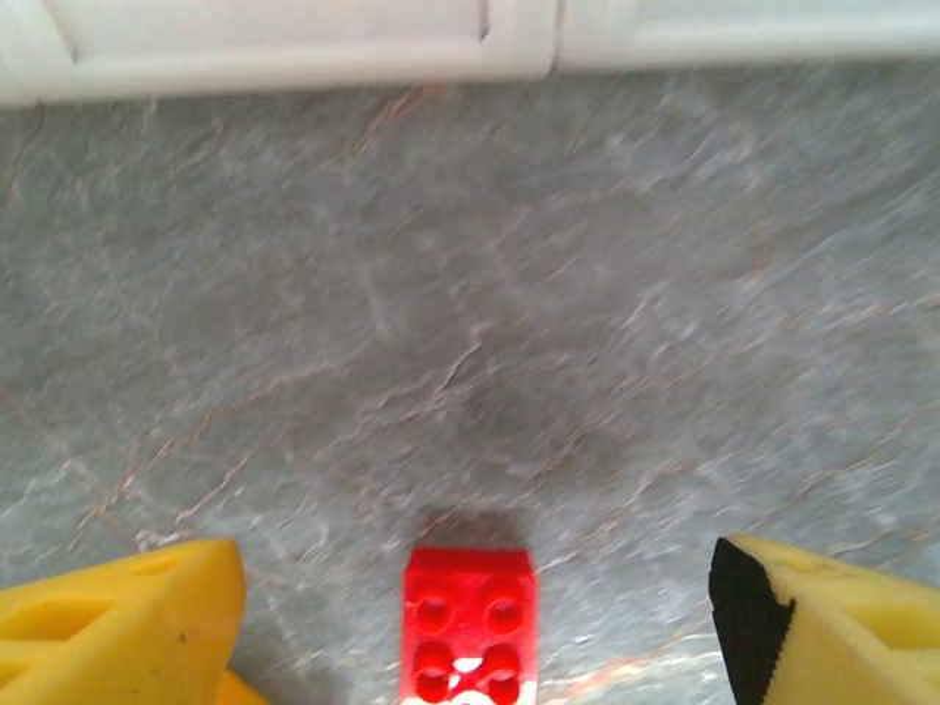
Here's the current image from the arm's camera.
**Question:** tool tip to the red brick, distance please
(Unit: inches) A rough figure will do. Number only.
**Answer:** 2

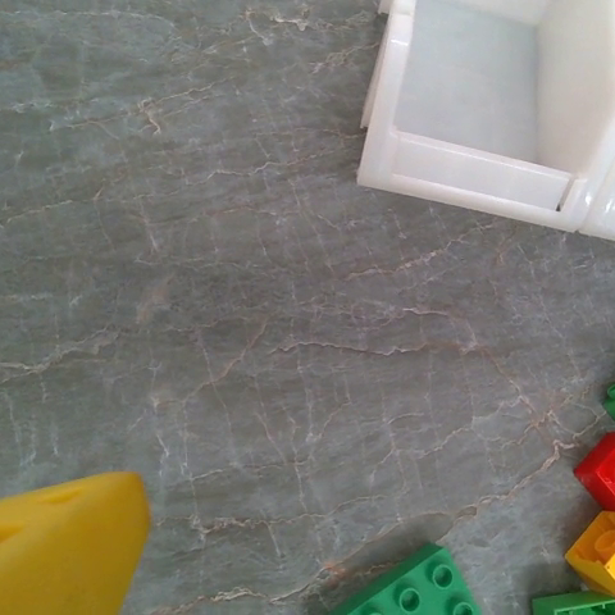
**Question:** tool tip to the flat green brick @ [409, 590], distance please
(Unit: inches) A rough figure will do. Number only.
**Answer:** 5

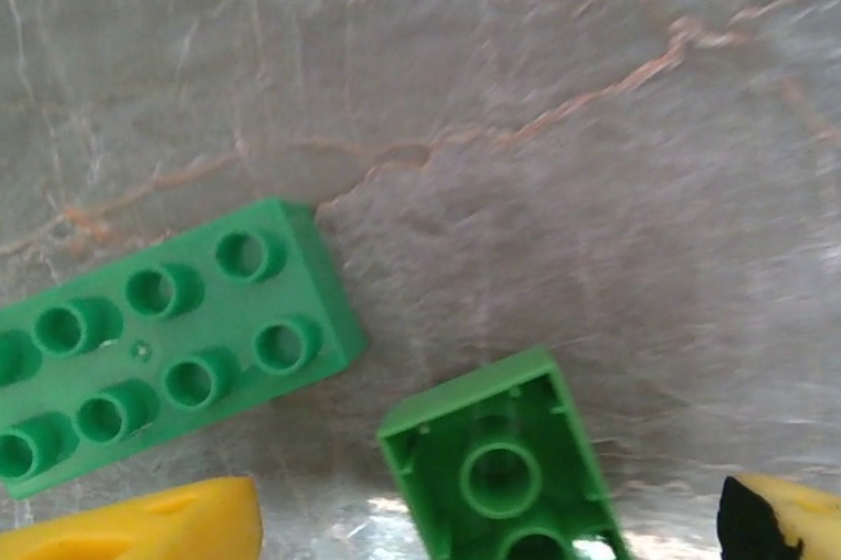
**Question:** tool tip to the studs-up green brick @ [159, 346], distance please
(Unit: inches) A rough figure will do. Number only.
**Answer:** 2

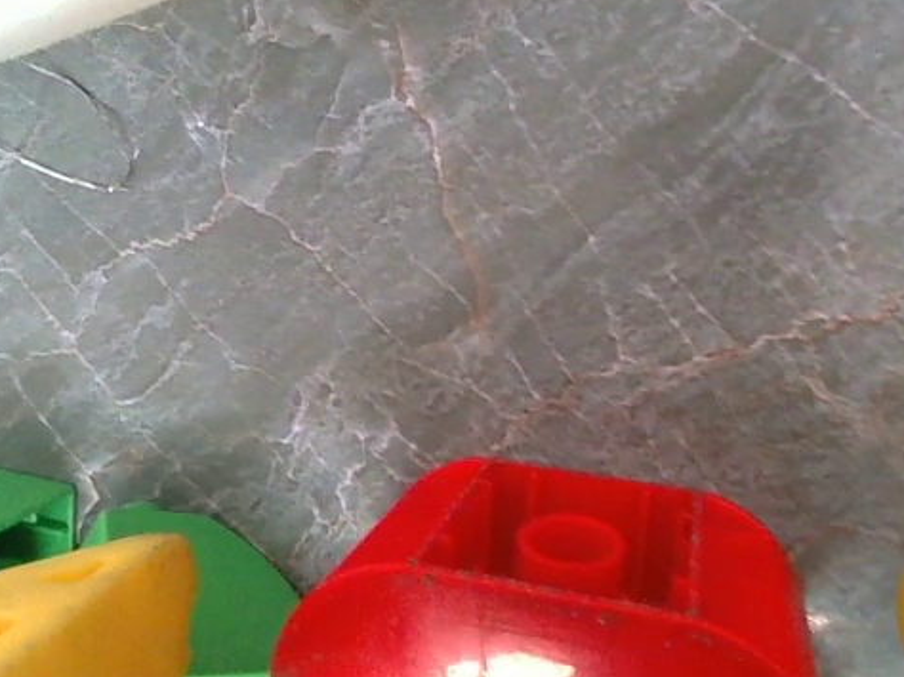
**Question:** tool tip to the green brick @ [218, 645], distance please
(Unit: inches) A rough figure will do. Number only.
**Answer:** 2

